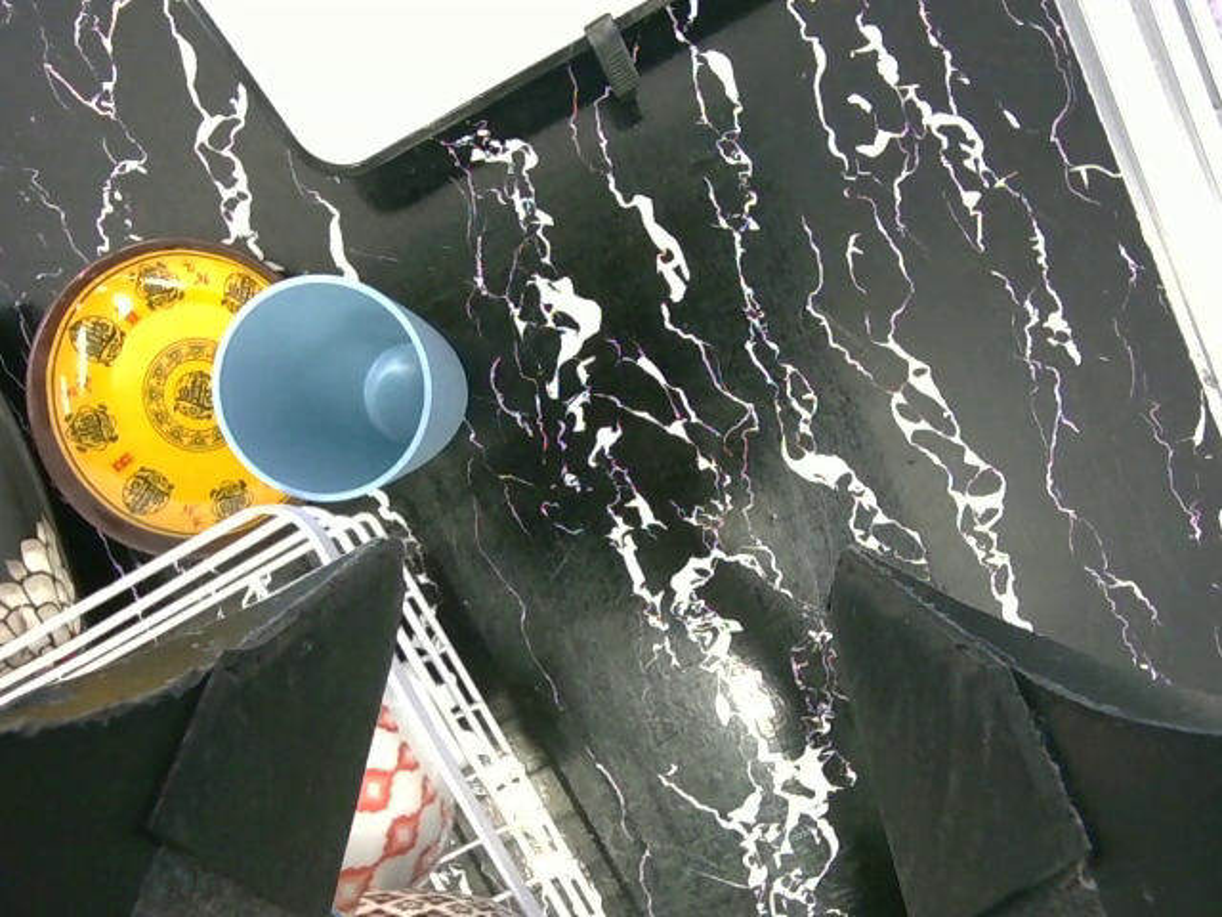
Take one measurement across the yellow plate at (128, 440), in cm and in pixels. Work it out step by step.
Real size ≈ 14.6 cm
Edges: (147, 244), (160, 549)
Size in pixels = √((160 − 147)² + (549 − 244)²) = 305 px
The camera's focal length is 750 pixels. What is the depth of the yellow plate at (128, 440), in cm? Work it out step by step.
Distance from the camera = focal length × real size / size in pixels = 750 × 14.6 / 305 = 35.9 cm
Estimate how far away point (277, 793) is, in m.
0.097
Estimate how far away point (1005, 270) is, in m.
0.346
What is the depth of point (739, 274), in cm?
35.1
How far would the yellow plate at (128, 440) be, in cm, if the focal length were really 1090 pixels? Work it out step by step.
Distance from the camera = focal length × real size / size in pixels = 1090 × 14.6 / 305 = 52.2 cm
